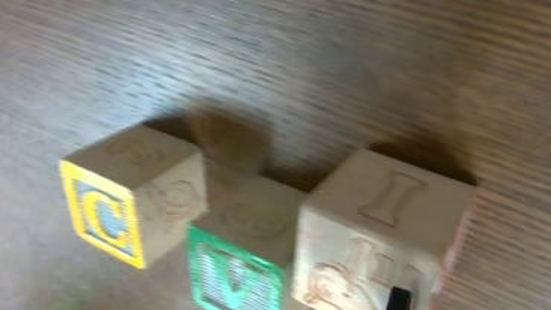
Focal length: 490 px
Along the camera's viewing axis, the block at (133, 178) is 5.4 inches out.
From the image, the width of the block at (133, 178) is estimated at 1.8 inches.
